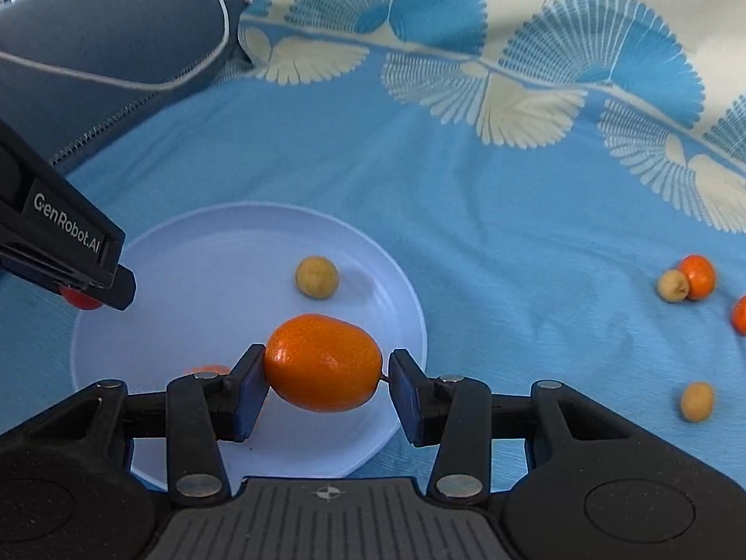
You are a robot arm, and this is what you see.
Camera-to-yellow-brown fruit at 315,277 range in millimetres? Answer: 268
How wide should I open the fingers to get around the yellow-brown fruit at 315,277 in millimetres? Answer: 27
